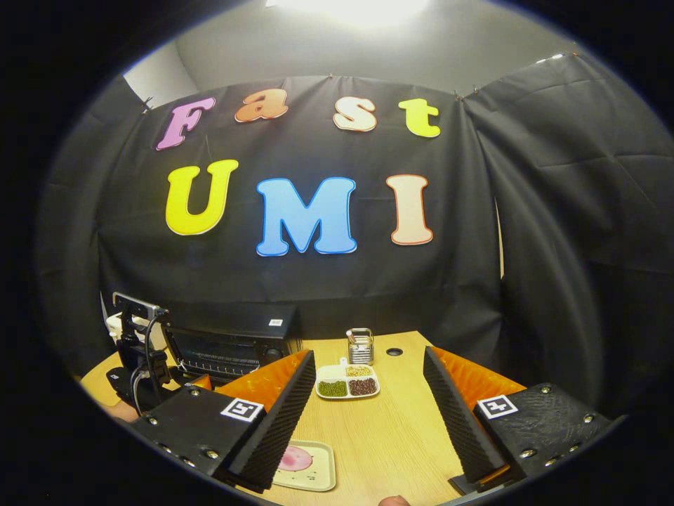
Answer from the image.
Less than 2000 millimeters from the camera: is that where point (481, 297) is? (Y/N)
Y

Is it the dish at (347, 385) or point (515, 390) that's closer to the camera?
point (515, 390)

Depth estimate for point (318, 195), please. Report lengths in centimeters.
approximately 73.4 centimeters

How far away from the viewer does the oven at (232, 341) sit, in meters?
approximately 0.415 meters

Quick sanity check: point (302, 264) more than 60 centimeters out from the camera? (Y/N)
Y

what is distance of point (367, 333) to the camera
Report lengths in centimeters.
approximately 62.9 centimeters

